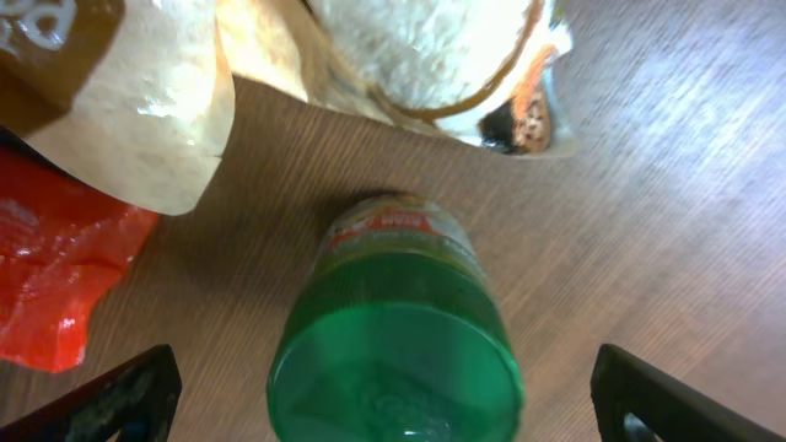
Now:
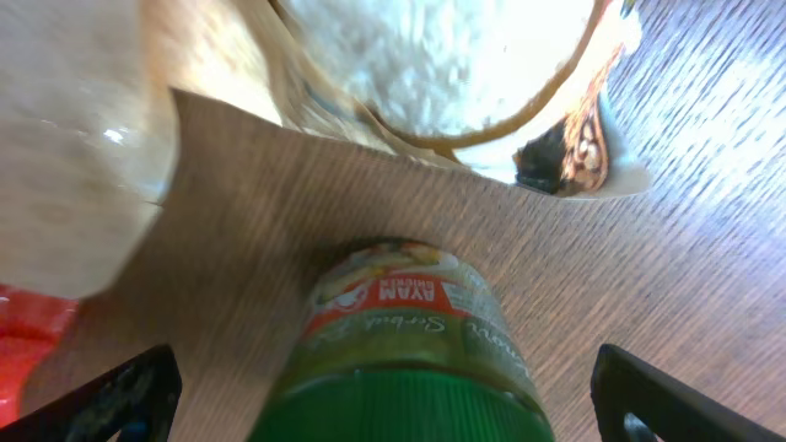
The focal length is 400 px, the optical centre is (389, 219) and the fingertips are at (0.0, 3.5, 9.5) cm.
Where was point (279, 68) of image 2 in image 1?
[310, 59]
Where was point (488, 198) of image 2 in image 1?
[463, 161]
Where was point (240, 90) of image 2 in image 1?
[278, 75]
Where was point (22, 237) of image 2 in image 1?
[133, 173]
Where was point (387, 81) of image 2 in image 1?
[390, 70]
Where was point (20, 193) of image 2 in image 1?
[128, 144]
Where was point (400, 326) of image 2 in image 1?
[396, 237]
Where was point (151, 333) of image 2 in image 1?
[196, 268]
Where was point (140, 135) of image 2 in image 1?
[207, 106]
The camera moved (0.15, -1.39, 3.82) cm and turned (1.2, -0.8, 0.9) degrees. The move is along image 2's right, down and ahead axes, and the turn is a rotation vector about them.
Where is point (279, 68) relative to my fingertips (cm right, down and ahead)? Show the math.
Same point in image 1: (310, 59)
Lens distortion: small
Without the rotation = (310, 59) rotated by (-1.2, 0.8, -0.9) degrees = (314, 70)
Shift in x = 314 − 279 = 35 px
Pixels from centre = 314 − 389 = -75 px
Depth = (focal length × move right − pixels from centre × move ahead) ÷ shift = (400 × 0.15 − (-75) × 3.82) ÷ 35 = (60 − (-286.5)) ÷ 35 = 346.5 ÷ 35 = 9.9 cm
Right of the camera = (x − centre x) × depth ÷ focal length = (279 − 389) × 9.9 ÷ 400 = -2.7 cm
Down from the camera = (y − centre y) × depth ÷ focal length = (68 − 219) × 9.9 ÷ 400 = -3.7 cm
Offset = (right, down, depth) − fingertips = (-2.7, -3.7, 9.9) − (0.0, 3.5, 9.5) = (-2.7, -7.2, 0.4) cm
Would the fingertips close on that exact spot? no
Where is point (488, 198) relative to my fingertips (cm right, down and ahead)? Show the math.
Same point in image 1: (463, 161)
Lens distortion: small
Without the rotation = (463, 161) rotated by (-1.2, 0.8, -0.9) degrees = (468, 168)
Shift in y = 168 − 198 = -30 px
Pixels from centre = 168 − 219 = -51 px
Depth = (focal length × move down − pixels from centre × move ahead) ÷ shift = (400 × (-1.39) − (-51) × 3.82) ÷ (-30) = (-556 − (-194.82)) ÷ (-30) = -361.18 ÷ (-30) = 12.0 cm
Right of the camera = (x − centre x) × depth ÷ focal length = (488 − 389) × 12.0 ÷ 400 = 3.0 cm
Down from the camera = (y − centre y) × depth ÷ focal length = (198 − 219) × 12.0 ÷ 400 = -0.6 cm
Offset = (right, down, depth) − fingertips = (3.0, -0.6, 12.0) − (0.0, 3.5, 9.5) = (3.0, -4.1, 2.5) cm
Would the fingertips close on that exact spot? no
